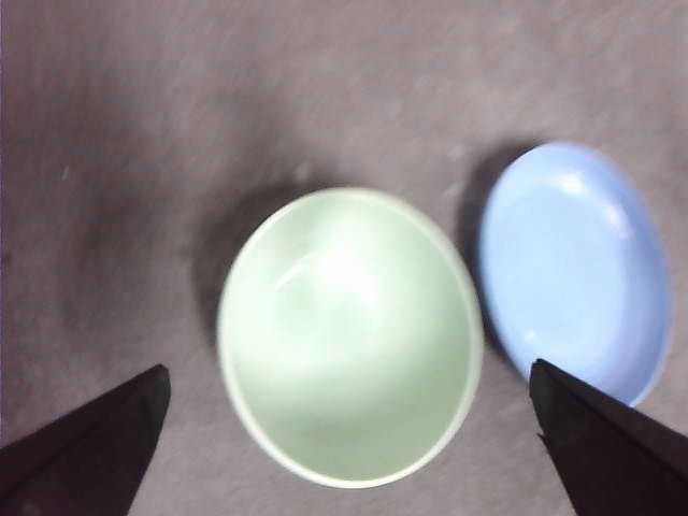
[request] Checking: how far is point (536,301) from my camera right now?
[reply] 35.6cm
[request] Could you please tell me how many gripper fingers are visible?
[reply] There are two gripper fingers visible.
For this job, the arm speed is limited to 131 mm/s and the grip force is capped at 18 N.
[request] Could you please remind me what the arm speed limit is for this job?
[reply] 131 mm/s
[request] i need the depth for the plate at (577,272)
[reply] 38.5cm
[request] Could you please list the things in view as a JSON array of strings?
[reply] ["pale green bowl", "blue dish", "dark gripper fingers", "grey-brown surface"]
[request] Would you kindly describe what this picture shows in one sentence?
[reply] A pale green bowl and a shallow blue dish sit on a grey-brown surface, with dark gripper fingers showing at the lower corners.
